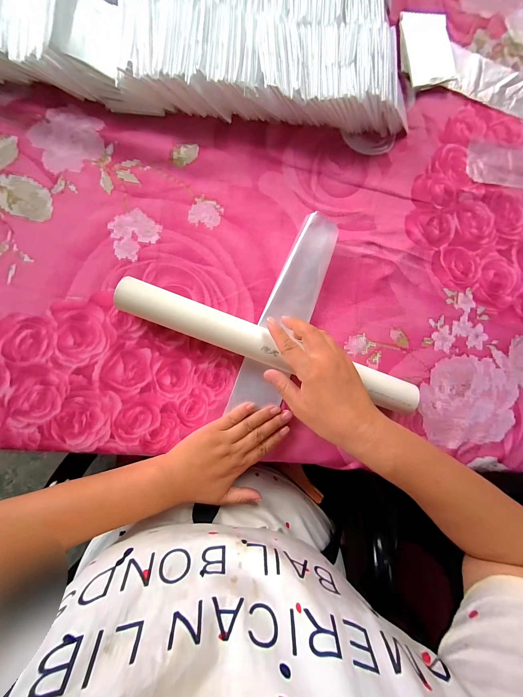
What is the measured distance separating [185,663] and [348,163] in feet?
1.622

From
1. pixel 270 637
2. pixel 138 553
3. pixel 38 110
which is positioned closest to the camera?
pixel 270 637

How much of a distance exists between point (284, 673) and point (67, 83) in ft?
1.839

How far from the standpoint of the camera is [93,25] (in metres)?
0.271

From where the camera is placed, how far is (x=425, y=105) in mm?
338

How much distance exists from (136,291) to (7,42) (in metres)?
0.283

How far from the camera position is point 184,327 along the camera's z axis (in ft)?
0.936

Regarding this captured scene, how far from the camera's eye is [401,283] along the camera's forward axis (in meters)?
0.336

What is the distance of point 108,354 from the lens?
312 millimetres

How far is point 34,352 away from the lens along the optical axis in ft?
1.000

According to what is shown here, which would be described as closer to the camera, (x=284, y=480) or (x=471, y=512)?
(x=471, y=512)

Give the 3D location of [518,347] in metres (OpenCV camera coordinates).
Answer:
(0.351, -0.003, 0.345)

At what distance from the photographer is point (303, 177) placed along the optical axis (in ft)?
1.076

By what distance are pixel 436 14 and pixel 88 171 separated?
50.1cm

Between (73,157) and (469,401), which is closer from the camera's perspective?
(73,157)

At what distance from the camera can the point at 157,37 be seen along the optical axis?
269 mm

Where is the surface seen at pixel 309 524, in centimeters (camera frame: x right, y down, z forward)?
(6.5, 23.1, 34.5)

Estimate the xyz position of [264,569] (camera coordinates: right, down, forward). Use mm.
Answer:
(3, 179, 215)

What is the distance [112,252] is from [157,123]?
17.0 cm

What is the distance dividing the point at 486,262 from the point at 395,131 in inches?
8.37

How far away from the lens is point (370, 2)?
28.4 centimetres

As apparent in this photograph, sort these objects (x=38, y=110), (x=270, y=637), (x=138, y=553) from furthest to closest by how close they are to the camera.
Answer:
(x=38, y=110) → (x=138, y=553) → (x=270, y=637)
